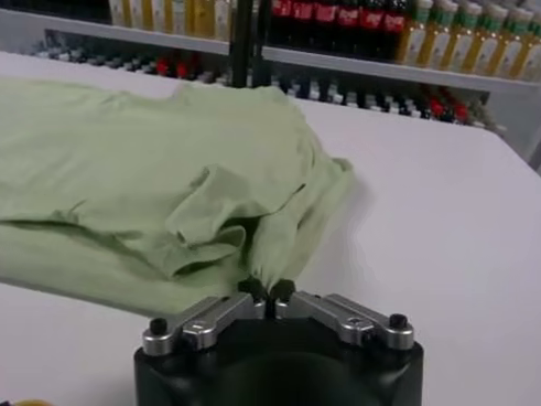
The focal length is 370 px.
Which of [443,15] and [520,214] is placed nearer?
[520,214]

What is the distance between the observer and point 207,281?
10.32 inches

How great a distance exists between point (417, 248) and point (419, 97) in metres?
1.256

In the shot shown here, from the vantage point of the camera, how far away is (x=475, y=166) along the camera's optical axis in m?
0.452

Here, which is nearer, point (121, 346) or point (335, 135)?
point (121, 346)

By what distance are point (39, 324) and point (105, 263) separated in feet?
0.179

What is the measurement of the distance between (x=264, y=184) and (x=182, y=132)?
0.143m

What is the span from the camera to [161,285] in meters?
0.255

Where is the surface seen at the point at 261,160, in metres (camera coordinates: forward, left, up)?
(0.344, 0.009, 0.040)

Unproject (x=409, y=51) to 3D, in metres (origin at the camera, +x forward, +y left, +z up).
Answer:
(1.175, -0.439, 0.480)

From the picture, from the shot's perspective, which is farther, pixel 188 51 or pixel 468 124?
pixel 188 51

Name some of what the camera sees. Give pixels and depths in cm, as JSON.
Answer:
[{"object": "folded sleeve", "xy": [215, 203], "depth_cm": 27.4}]

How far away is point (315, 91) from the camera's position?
1.276m

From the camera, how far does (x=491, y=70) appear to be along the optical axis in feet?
3.846

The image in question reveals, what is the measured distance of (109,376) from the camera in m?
0.185

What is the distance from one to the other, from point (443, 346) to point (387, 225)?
120 mm

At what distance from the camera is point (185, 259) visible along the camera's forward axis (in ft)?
0.851

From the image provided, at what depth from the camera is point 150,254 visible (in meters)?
0.246
